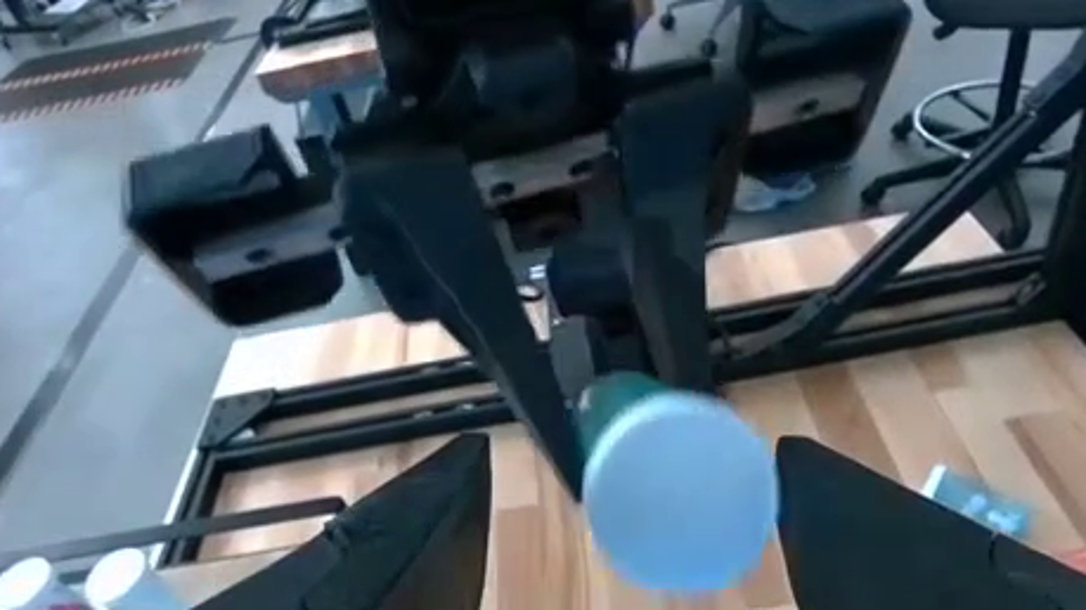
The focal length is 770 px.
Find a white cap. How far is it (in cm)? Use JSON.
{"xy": [680, 474], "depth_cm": 9.7}
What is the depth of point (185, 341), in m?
2.27
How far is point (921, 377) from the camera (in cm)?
60.8
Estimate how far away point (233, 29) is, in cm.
435.3
